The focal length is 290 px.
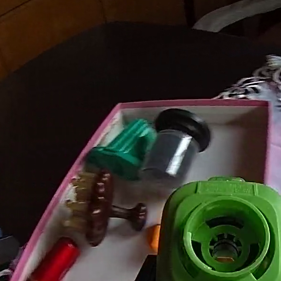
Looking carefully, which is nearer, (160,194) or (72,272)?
(72,272)

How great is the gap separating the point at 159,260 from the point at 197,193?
2.7cm

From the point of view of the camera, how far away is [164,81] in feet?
1.472

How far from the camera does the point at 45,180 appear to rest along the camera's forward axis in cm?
35.3

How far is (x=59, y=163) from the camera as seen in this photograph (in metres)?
0.368

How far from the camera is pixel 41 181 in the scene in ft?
1.162

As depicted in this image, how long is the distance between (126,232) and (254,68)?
311 millimetres

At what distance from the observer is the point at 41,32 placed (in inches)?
35.95

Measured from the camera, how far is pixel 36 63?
771mm

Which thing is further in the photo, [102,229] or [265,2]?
[265,2]

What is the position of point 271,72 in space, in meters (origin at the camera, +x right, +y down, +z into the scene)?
(0.181, -0.103, 0.381)

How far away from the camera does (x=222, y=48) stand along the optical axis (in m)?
0.499

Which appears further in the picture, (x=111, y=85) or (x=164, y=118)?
(x=111, y=85)

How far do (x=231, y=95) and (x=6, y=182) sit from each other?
1.080ft

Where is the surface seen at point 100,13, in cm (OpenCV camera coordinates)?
(-17.2, -46.9, 101.6)

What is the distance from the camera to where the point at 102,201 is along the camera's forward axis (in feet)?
0.710

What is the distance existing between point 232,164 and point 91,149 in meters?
0.146
